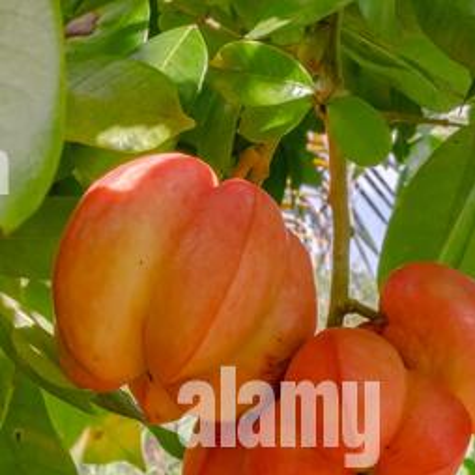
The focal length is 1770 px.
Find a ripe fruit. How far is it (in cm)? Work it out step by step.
Location: (178, 283)
Endpoints: (55, 290), (311, 273)
Size in pixels = sqrt((311 - 55)**2 + (290 - 273)**2) = 257 px
Physical size ~ 7.3 cm
Depth = focal length * physical size / size in pixels = 1770 * 7.3 / 257 = 50.3 cm
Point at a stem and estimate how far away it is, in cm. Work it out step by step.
Location: (337, 201)
Endpoints: (333, 17), (341, 324)
Size in pixels = sqrt((341 - 333)**2 + (324 - 17)**2) = 307 px
Physical size ~ 10.2 cm
Depth = focal length * physical size / size in pixels = 1770 * 10.2 / 307 = 58.8 cm
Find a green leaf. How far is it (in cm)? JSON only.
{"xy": [447, 208], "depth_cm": 68.1}
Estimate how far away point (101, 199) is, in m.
0.500
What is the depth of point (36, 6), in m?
0.417
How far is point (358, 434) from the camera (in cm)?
54.1
